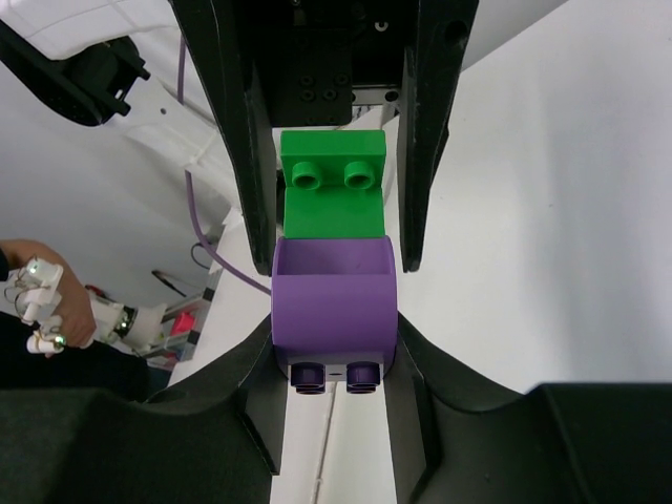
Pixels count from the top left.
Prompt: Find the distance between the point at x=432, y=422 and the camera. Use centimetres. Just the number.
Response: 6.7

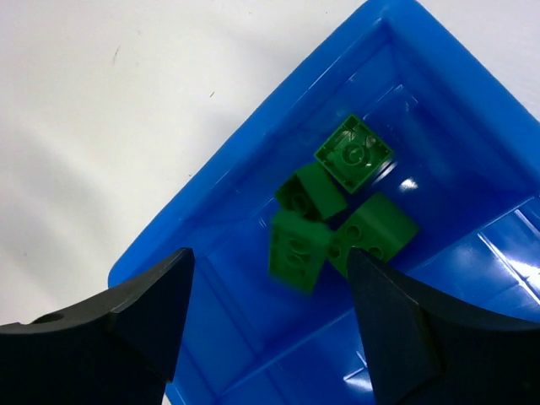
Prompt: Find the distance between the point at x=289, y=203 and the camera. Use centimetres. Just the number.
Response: 19.6

